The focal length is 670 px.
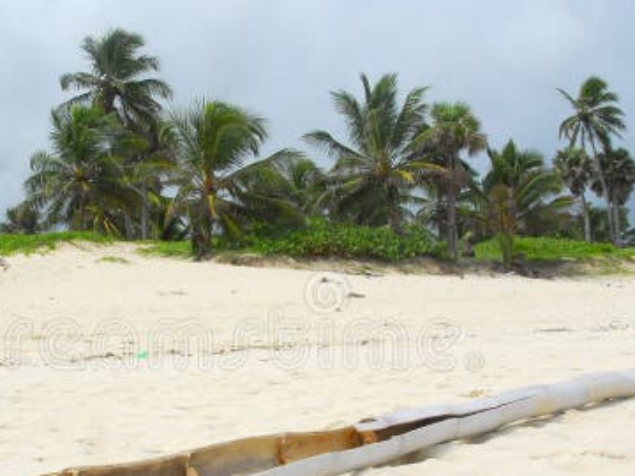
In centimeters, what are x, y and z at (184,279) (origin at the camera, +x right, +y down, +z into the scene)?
(-313, 97, 1540)

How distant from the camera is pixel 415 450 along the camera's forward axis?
9.18 ft

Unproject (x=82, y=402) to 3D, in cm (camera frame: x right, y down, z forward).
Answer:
(-157, 110, 423)

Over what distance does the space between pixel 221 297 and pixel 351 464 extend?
11092mm

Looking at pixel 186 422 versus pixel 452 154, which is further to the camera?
pixel 452 154

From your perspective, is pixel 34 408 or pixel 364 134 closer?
pixel 34 408

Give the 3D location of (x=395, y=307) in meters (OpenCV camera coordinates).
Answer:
(1.46, 1.38, 13.26)

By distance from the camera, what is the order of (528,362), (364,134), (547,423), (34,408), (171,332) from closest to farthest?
1. (547,423)
2. (34,408)
3. (528,362)
4. (171,332)
5. (364,134)

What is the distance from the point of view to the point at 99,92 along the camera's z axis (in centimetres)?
3103

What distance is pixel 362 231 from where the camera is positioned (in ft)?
67.2

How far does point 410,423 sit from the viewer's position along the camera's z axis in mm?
2899

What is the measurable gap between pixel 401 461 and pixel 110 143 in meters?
22.9

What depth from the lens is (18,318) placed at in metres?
10.3

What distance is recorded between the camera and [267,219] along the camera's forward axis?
2062cm

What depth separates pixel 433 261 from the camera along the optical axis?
20.7m

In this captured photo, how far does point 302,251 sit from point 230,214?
2.68 m

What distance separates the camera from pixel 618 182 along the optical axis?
1871 inches

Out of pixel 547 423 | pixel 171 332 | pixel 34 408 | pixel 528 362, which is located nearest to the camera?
pixel 547 423

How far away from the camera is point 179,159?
1998 centimetres

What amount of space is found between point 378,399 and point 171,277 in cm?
1194

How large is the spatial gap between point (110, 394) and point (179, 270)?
40.1ft

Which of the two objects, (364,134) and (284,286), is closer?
(284,286)

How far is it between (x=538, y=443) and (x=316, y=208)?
930 inches
